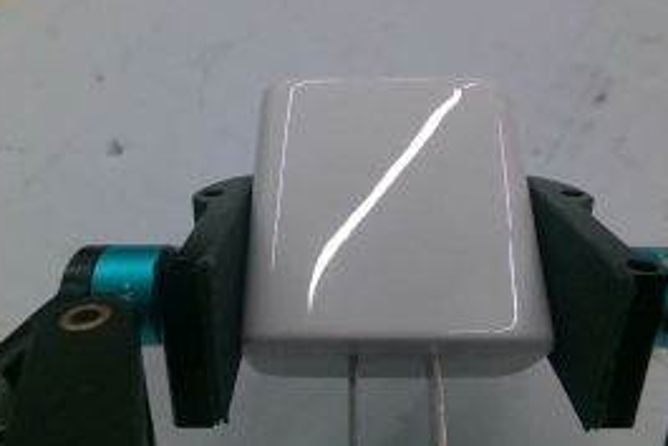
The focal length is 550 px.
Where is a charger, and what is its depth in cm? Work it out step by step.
Location: (394, 288)
Endpoints: (248, 273), (540, 273)
Size in pixels = 540 - 248 = 292 px
Physical size: about 4.7 cm
Depth = focal length * physical size / size in pixels = 550 * 4.7 / 292 = 8.9 cm
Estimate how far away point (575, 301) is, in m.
0.081
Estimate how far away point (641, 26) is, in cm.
18.0
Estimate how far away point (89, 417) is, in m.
0.054
